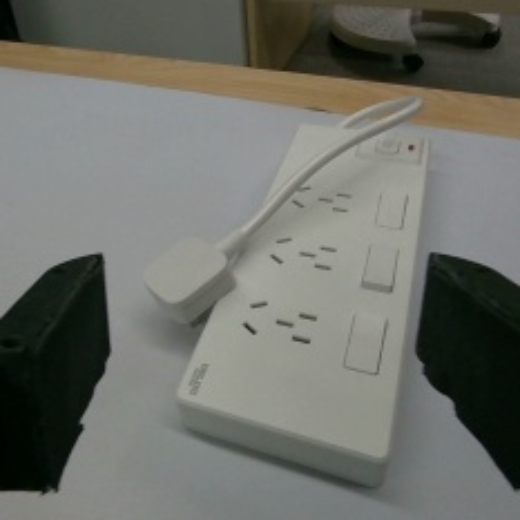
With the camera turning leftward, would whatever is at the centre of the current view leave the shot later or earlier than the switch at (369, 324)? Later
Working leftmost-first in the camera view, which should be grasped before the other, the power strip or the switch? The power strip
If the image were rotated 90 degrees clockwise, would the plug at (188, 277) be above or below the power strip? Above
